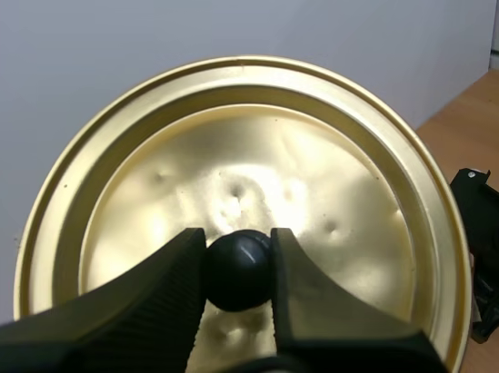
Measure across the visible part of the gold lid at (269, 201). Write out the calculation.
True size ≈ 16.1 cm
Edge pixels: (48, 175), (461, 225)
Size in the image = √((461 − 48)² + (225 − 175)²) = 416 px
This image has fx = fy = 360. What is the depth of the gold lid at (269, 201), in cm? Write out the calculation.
Depth = focal length × true size / size in the image = 360 × 16.1 / 416 = 13.9 cm
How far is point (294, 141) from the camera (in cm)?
15.2
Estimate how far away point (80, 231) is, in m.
0.144
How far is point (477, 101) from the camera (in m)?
0.675
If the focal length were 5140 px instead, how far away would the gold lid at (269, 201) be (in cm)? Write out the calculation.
Depth = focal length × true size / size in the image = 5140 × 16.1 / 416 = 198.9 cm
